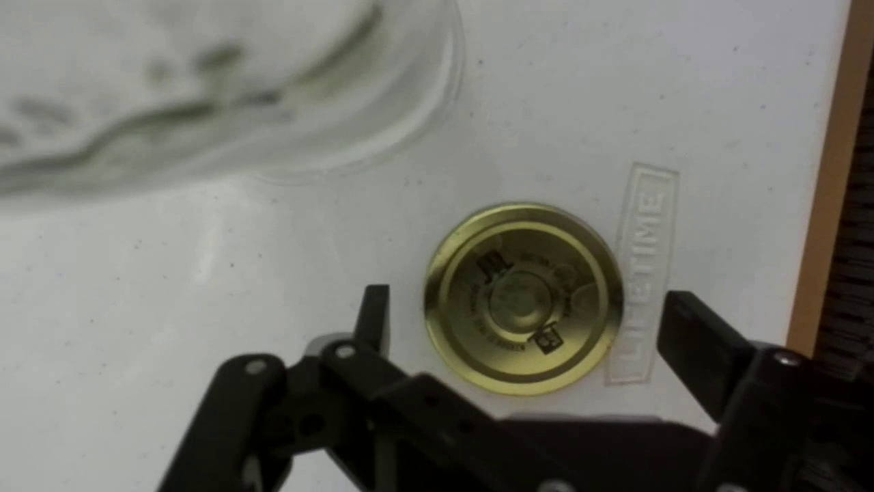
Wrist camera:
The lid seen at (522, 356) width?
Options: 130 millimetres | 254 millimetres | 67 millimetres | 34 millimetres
67 millimetres
